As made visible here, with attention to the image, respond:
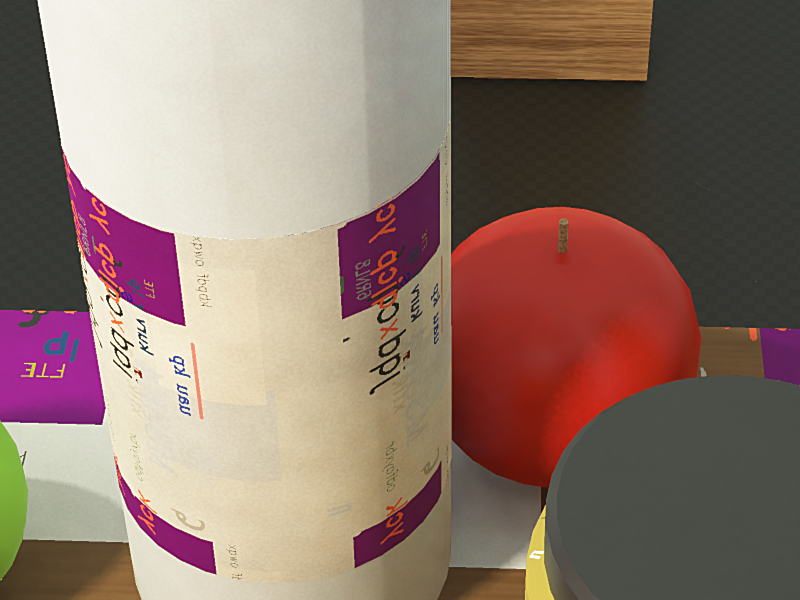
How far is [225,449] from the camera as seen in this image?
482mm

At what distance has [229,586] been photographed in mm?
518

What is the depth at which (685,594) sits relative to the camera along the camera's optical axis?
373 millimetres

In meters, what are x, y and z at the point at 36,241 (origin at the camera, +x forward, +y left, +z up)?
(1.829, 0.321, 0.052)

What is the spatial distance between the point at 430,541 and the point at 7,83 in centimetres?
153.1

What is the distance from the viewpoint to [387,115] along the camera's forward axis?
0.427m

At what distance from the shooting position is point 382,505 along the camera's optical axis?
50.7cm

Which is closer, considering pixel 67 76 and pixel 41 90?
pixel 67 76

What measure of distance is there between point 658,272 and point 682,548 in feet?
0.602

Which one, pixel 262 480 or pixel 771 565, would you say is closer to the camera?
pixel 771 565

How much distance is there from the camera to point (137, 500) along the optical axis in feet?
1.703

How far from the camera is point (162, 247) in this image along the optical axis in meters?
0.441

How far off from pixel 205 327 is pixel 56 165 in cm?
148.1

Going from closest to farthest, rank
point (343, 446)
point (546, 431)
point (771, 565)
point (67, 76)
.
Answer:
point (771, 565)
point (67, 76)
point (343, 446)
point (546, 431)

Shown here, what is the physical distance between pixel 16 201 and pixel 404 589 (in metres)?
1.386

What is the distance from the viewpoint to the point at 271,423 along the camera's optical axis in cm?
47.4

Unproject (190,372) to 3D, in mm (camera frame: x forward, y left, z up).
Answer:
(466, 47, -16)

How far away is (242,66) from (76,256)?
1.433m

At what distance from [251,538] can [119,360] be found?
5.7cm

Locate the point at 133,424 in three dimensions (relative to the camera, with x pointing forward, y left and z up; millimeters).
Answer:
(495, 64, -30)

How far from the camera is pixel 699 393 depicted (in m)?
0.409

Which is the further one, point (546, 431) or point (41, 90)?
point (41, 90)

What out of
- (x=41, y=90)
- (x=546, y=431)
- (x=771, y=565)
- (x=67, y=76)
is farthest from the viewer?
(x=41, y=90)
